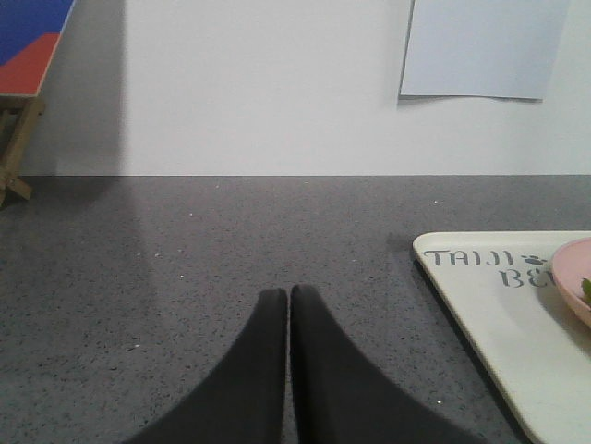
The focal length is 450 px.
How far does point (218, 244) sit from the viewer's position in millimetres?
451

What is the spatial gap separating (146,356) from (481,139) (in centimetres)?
55.7

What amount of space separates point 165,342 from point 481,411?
0.646 ft

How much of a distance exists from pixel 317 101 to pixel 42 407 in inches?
19.61

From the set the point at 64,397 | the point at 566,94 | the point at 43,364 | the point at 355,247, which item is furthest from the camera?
the point at 566,94

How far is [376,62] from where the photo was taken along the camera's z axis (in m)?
0.624

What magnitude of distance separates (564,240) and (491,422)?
267 millimetres

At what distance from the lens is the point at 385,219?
51.8 cm

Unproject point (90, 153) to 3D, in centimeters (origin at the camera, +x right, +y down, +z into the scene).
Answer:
(-27.9, -7.2, 66.3)

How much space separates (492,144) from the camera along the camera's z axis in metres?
0.665

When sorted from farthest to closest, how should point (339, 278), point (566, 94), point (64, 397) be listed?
point (566, 94), point (339, 278), point (64, 397)

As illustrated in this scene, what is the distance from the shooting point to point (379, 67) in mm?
626

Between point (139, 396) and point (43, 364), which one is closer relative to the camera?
point (139, 396)

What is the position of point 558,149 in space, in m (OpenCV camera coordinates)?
(0.398, -0.078, 0.668)

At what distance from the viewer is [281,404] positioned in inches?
2.87

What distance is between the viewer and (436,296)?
1.199 feet

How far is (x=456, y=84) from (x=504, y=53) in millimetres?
71

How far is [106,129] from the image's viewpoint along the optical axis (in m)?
0.652

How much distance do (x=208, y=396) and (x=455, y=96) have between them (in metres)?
0.647

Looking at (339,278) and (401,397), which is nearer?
(401,397)

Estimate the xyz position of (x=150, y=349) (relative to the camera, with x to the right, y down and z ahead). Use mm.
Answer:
(-88, 96, 301)

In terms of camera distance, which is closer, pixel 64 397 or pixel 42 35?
pixel 64 397

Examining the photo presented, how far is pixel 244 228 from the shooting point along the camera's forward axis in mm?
491
